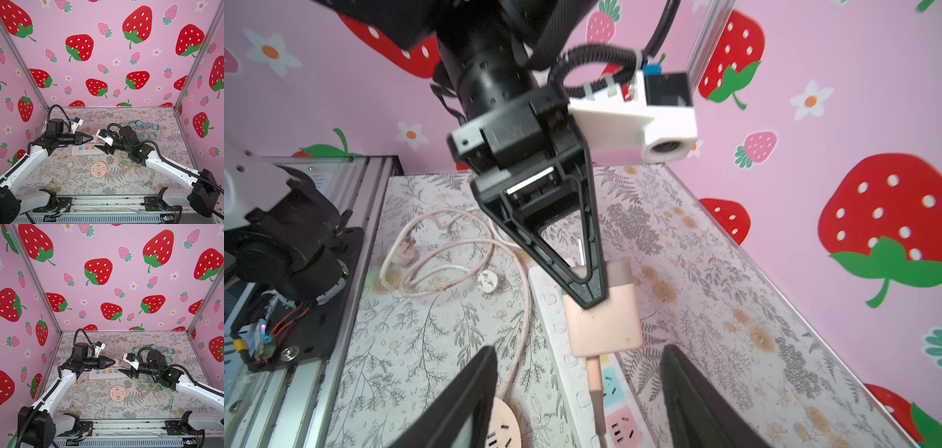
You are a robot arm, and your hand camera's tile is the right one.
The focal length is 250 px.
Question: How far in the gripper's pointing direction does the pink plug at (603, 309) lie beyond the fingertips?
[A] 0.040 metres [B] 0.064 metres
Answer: A

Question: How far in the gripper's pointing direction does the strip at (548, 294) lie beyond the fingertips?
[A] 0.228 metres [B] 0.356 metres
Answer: A

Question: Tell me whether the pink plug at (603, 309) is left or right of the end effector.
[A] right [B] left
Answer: A

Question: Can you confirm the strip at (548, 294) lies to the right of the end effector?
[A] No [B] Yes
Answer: A

